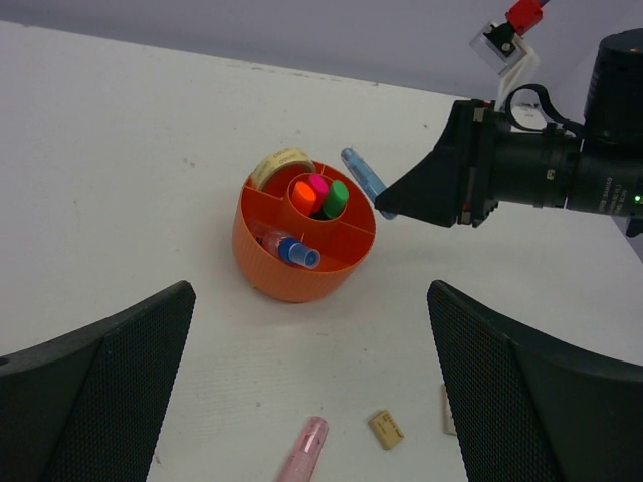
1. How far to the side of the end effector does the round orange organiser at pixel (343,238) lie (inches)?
Taken left-right from the claw, the round orange organiser at pixel (343,238) is located 1.0 in right.
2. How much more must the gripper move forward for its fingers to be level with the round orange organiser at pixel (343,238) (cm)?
In the gripper's forward direction, the gap from the tips to the round orange organiser at pixel (343,238) measures 21.0 cm.
